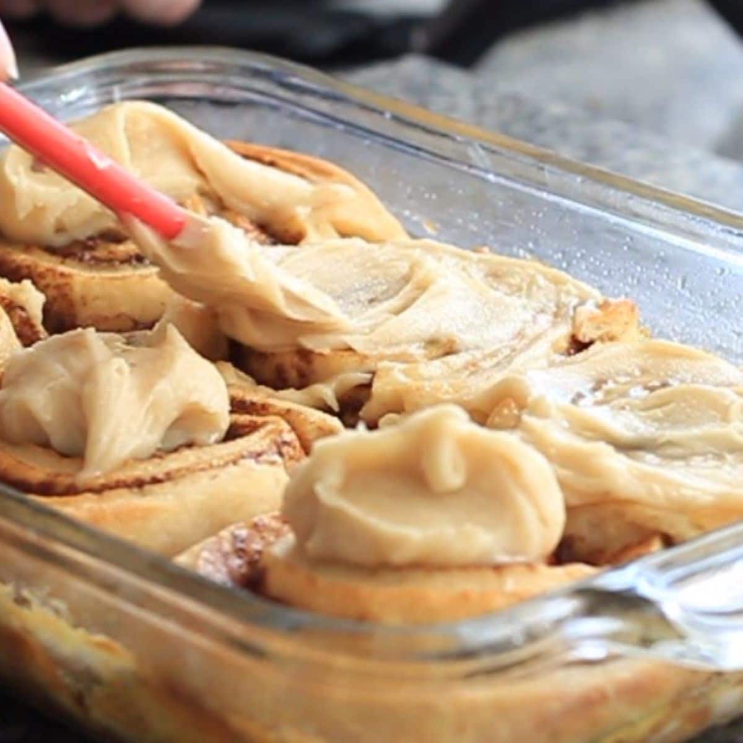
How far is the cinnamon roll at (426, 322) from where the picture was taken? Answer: 59.2 centimetres
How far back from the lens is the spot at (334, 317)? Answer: 58.2 centimetres
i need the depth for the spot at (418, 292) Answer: 60.3 centimetres
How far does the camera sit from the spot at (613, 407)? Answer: 55.7 centimetres
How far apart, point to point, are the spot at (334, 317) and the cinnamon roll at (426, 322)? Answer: 2.2 centimetres
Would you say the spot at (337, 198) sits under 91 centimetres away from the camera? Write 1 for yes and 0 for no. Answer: 1
